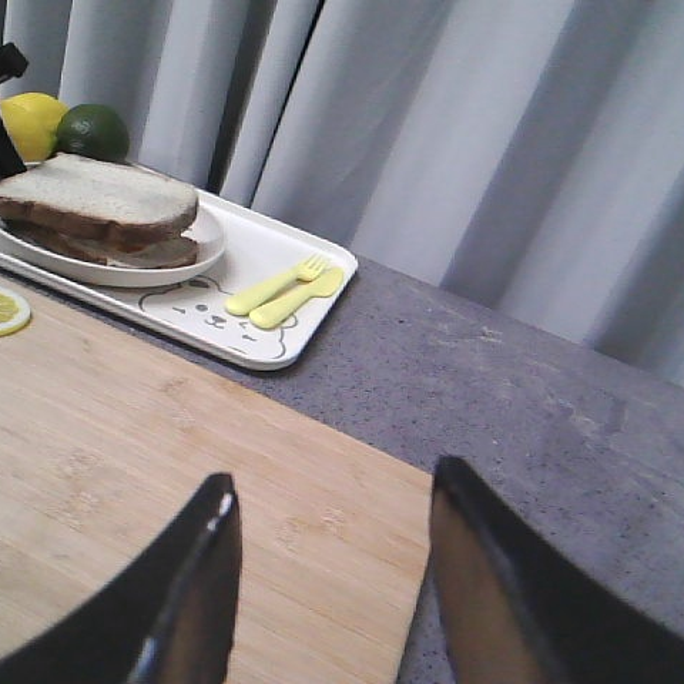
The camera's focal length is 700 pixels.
Is the sandwich at (86, 210) less than 100 centimetres away from the gripper tips or not?
a: Yes
b: No

a

Is the wooden board at (39, 449) less than 57 centimetres away from the gripper tips or not?
a: Yes
b: No

a

